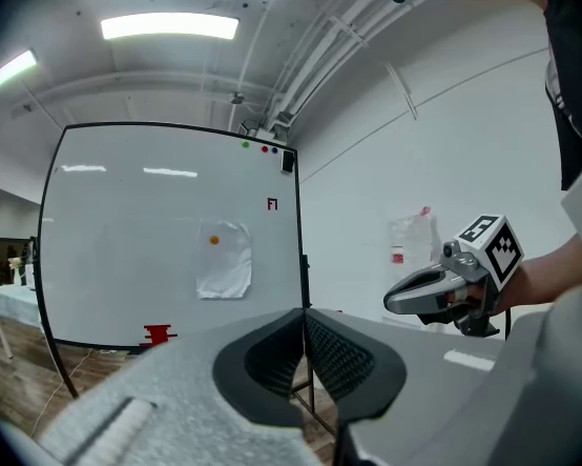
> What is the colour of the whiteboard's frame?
The frame is black.
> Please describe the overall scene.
The photo shows an indoor room with white walls, exposed pipes along the ceiling and bright ceiling lights. A large whiteboard on a stand occupies the left side, while an arm at the right holds a device bearing a black-and-white patterned marker. Dark gripper fingers appear in the foreground above a light grey surface.
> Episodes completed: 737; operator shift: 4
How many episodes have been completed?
A total of 737 episodes have been completed.
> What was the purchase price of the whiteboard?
The photo does not show what the whiteboard cost, so I cannot tell.
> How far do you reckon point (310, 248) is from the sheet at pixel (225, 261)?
62.6 in
